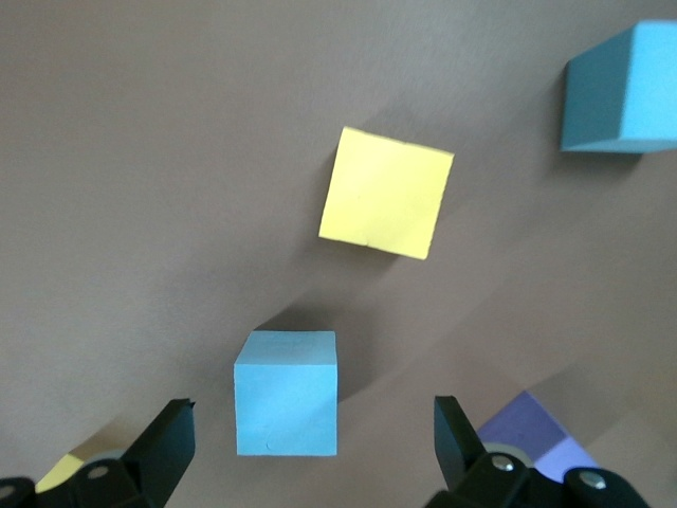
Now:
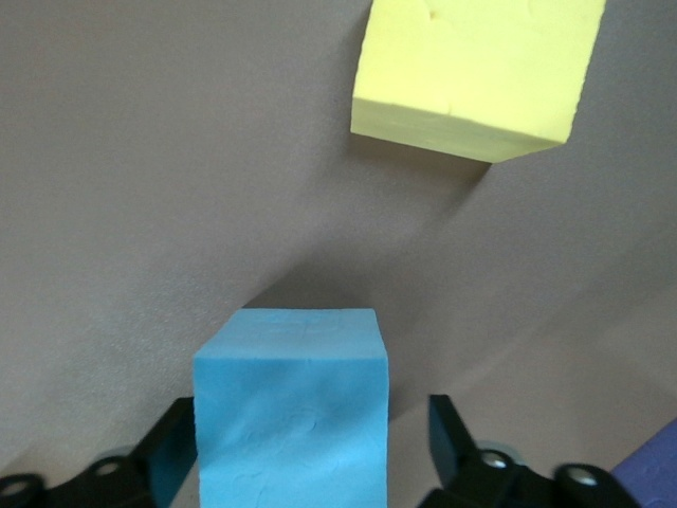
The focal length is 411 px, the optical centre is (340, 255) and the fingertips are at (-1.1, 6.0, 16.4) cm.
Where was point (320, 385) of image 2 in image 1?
[301, 380]
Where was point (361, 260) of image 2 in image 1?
[326, 303]
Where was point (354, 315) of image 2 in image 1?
[322, 337]
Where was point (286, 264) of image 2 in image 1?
[281, 304]
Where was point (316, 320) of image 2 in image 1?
[299, 339]
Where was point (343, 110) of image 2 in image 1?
[315, 217]
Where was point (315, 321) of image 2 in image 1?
[299, 340]
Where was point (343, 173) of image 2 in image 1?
[315, 250]
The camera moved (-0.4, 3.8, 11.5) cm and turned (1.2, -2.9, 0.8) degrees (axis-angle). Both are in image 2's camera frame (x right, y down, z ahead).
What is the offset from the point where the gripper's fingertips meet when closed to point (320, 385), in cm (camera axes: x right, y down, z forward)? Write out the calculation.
Same point in image 1: (301, 380)
Lens distortion: small
Without the rotation = (301, 380) rotated by (-1.2, 2.9, -0.8) degrees = (324, 389)
Disparity in x = 324 - 320 = 4 px, too small to triangulate
Estimated depth ≈ 11.7 cm
Right of the camera = (x - centre x) × depth / focal length = (320 - 340) × 11.7 / 411 = -0.6 cm
Down from the camera = (y - centre y) × depth / focal length = (385 - 255) × 11.7 / 411 = 3.7 cm
From the fingertips = (right, down, depth) - fingertips = (-0.6, 3.7, 11.7) - (-1.1, 6.0, 16.4) = (0.5, -2.3, -4.7) cm
Would the fingertips close on that exact spot? no
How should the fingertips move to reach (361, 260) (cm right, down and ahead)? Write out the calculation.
Same point in image 1: (326, 303)
Lens distortion: small
Without the rotation = (326, 303) rotated by (-1.2, 2.9, -0.8) degrees = (348, 312)
Disparity in y = 312 - 260 = 52 px
Pixels from centre = 312 - 255 = 57 px
Depth = (focal length × move down - pixels from centre × move ahead) / disparity = (411 × 3.8 - 57 × 11.5) / 52 = (1561.8 - 655.5) / 52 = 906.3 / 52 = 17.4 cm
Right of the camera = (x - centre x) × depth / focal length = (361 - 340) × 17.4 / 411 = 0.9 cm
Down from the camera = (y - centre y) × depth / focal length = (260 - 255) × 17.4 / 411 = 0.2 cm
From the fingertips = (right, down, depth) - fingertips = (0.9, 0.2, 17.4) - (-1.1, 6.0, 16.4) = (2.0, -5.8, 1.0) cm
Would the fingertips close on that exact spot? no
